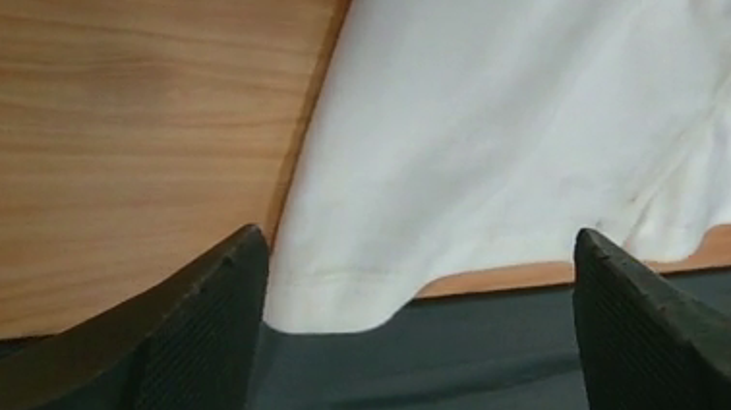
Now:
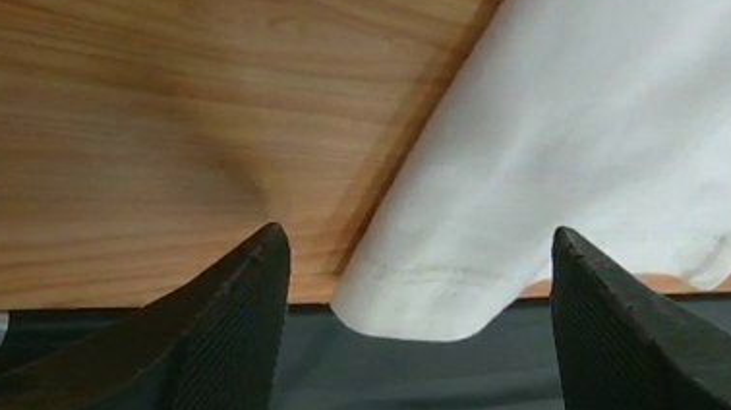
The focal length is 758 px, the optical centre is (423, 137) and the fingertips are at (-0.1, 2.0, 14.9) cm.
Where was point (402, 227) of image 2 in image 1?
[297, 239]
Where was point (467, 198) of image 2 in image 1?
[347, 209]
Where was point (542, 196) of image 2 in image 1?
[412, 201]
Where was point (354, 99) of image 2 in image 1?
[238, 141]
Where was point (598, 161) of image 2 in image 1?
[453, 167]
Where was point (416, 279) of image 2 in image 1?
[320, 281]
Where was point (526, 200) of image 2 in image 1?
[400, 205]
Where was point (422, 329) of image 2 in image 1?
[334, 324]
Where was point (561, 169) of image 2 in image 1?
[423, 176]
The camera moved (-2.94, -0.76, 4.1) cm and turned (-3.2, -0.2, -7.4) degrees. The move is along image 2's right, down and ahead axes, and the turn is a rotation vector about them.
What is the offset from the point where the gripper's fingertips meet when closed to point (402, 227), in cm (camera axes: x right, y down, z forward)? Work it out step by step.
In image 1: (297, 239)
Lens distortion: small
With the camera's turn undone = (297, 239) rotated by (3.2, 0.2, 7.4) degrees = (291, 179)
Parallax in x = 291 - 402 = -111 px
Pixels from centre = 291 - 423 = -132 px
Depth = (focal length × move right - pixels from centre × move ahead) / parallax = (758 × (-2.94) - (-132) × 4.1) / (-111) = (-2228.52 - (-541.2)) / (-111) = -1687.32 / (-111) = 15.2 cm
Right of the camera = (x - centre x) × depth / focal length = (402 - 423) × 15.2 / 758 = -0.4 cm
Down from the camera = (y - centre y) × depth / focal length = (227 - 137) × 15.2 / 758 = 1.8 cm
From the fingertips = (right, down, depth) - fingertips = (-0.4, 1.8, 15.2) - (-0.1, 2.0, 14.9) = (-0.3, -0.2, 0.3) cm
Is that point where the fingertips would close? yes
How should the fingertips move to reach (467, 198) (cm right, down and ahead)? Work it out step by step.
In image 1: (347, 209)
Lens distortion: small
With the camera's turn undone = (347, 209) rotated by (3.2, 0.2, 7.4) degrees = (344, 156)
Parallax in x = 344 - 467 = -123 px
Pixels from centre = 344 - 423 = -79 px
Depth = (focal length × move right - pixels from centre × move ahead) / parallax = (758 × (-2.94) - (-79) × 4.1) / (-123) = (-2228.52 - (-323.9)) / (-123) = -1904.62 / (-123) = 15.5 cm
Right of the camera = (x - centre x) × depth / focal length = (467 - 423) × 15.5 / 758 = 0.9 cm
Down from the camera = (y - centre y) × depth / focal length = (198 - 137) × 15.5 / 758 = 1.2 cm
From the fingertips = (right, down, depth) - fingertips = (0.9, 1.2, 15.5) - (-0.1, 2.0, 14.9) = (1.0, -0.8, 0.6) cm
Is that point where the fingertips would close? maybe
